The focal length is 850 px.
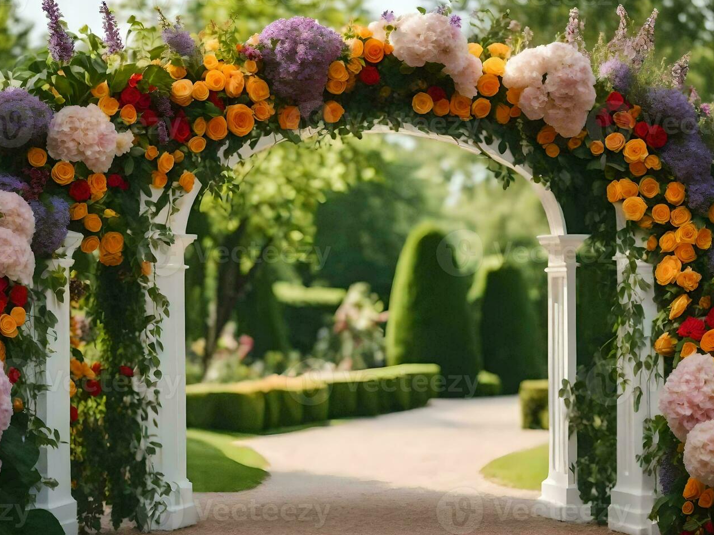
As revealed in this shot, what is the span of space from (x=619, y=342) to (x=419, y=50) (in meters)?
2.27

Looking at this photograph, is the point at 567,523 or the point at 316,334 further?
the point at 316,334

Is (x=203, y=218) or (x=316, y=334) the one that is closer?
(x=203, y=218)

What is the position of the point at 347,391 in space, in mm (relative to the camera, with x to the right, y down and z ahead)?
(-128, 1756, 12016)

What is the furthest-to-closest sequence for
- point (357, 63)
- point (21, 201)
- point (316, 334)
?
point (316, 334) → point (357, 63) → point (21, 201)

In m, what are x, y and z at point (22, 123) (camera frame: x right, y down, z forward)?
(-1.80, -0.78, 4.57)

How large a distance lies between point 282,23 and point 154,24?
2.71 feet

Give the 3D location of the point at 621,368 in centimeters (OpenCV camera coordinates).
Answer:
(171, 65, 551)

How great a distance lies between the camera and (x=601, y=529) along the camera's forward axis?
5540mm

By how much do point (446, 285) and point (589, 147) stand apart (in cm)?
829

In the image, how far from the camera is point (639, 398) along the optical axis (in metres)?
5.35

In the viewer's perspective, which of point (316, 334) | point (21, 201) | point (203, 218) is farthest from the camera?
point (316, 334)

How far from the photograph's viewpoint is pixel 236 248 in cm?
1319

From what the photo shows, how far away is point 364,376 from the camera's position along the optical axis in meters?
12.4

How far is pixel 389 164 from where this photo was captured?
18.2 m

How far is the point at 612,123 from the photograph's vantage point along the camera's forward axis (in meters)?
5.48

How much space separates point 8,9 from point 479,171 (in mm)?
12200

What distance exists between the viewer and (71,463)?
5497 millimetres

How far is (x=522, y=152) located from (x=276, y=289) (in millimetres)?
11656

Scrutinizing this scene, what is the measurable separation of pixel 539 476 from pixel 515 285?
23.1 feet

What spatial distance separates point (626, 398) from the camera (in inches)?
216

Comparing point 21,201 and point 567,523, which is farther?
point 567,523

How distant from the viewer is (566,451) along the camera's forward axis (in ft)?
19.0
